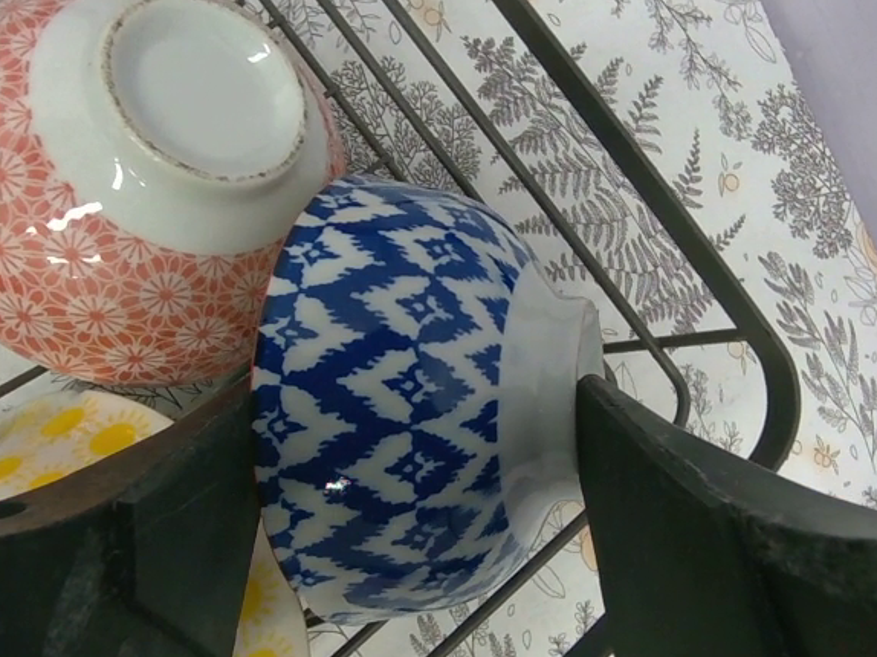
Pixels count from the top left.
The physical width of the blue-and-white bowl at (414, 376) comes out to 64 mm.
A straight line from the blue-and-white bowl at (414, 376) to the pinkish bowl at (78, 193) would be 82 mm long.
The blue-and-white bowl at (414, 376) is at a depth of 116 mm.
